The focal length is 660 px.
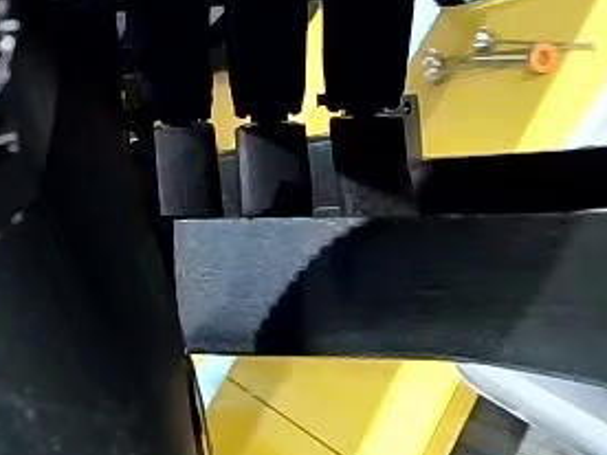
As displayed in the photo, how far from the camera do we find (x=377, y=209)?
123 millimetres

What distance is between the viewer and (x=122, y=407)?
0.078 meters

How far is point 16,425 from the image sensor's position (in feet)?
0.235

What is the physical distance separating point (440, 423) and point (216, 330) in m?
0.827

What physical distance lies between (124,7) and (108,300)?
3.2 centimetres

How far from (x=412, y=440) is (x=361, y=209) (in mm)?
824

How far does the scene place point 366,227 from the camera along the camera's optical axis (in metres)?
0.105

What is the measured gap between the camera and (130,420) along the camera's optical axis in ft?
0.260

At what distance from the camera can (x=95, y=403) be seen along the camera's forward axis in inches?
2.94

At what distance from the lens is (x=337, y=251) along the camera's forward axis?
0.107m

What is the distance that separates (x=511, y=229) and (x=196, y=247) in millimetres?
47

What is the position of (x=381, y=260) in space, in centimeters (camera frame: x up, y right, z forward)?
(-0.5, 1.1, 10.5)

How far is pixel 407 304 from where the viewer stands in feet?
0.345

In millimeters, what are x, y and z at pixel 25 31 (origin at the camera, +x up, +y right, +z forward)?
(18, -26, 57)

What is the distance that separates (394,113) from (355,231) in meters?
0.026

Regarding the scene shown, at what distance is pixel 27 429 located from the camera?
72 mm

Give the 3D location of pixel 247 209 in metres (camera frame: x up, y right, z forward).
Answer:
(0.004, -0.011, 0.132)
